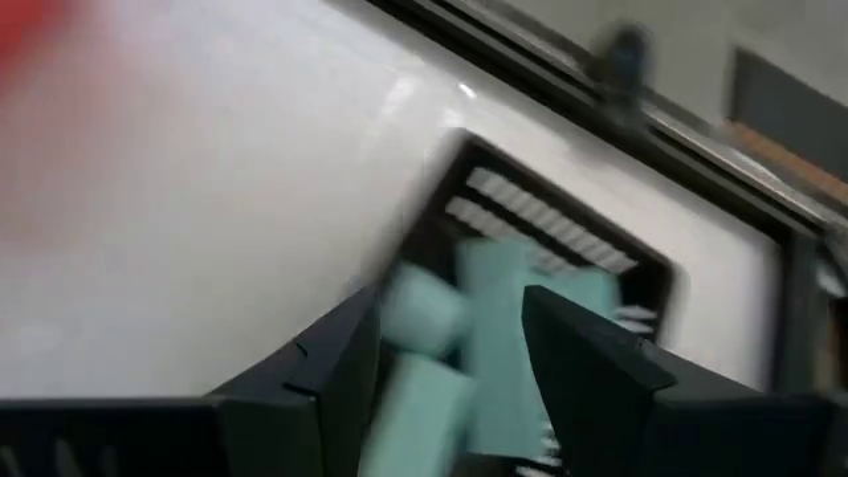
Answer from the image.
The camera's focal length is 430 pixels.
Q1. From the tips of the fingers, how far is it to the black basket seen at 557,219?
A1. 97 millimetres

